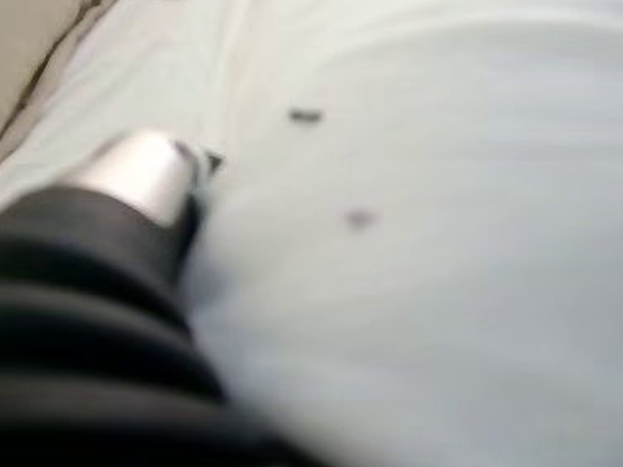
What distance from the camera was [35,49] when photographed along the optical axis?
63.6 cm

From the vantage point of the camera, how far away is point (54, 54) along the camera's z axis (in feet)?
2.18

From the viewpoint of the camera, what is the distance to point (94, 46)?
0.71 metres

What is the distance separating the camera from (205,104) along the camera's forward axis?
0.57 metres

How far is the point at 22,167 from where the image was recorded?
0.55 metres

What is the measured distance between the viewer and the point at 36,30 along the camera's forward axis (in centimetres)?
65.2
